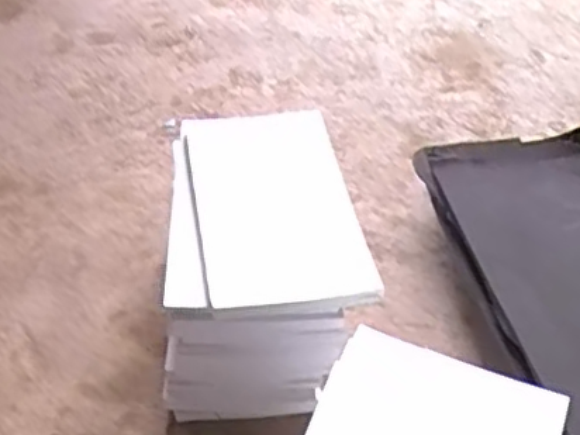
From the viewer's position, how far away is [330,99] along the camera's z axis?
1269mm

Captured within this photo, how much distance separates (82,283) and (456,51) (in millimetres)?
784

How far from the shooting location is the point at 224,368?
755 millimetres

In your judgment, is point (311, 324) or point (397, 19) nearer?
point (311, 324)

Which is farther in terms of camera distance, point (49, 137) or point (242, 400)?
point (49, 137)

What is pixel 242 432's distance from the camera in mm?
798

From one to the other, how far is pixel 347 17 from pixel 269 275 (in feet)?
2.896

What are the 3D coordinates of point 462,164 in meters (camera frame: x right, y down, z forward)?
(0.216, -0.067, 1.004)

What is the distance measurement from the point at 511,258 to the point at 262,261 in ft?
1.004

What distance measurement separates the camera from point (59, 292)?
36.63 inches

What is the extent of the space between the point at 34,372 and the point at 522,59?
939mm

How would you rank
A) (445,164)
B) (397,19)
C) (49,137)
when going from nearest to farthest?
(445,164) → (49,137) → (397,19)

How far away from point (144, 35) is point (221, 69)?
7.39 inches

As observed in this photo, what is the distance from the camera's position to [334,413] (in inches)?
21.13

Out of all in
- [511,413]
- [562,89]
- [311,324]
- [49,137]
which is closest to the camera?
[511,413]

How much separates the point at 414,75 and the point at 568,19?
359mm

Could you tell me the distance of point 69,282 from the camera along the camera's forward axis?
94.3 cm

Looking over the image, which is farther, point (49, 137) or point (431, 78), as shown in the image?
point (431, 78)

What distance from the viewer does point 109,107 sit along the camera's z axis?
4.031 ft

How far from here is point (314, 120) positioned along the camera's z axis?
0.901 m

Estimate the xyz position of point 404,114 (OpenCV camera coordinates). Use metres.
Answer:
(0.177, -0.159, 1.233)

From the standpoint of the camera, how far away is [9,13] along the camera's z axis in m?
1.451

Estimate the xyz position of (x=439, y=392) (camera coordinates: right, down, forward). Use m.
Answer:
(0.103, 0.120, 0.550)
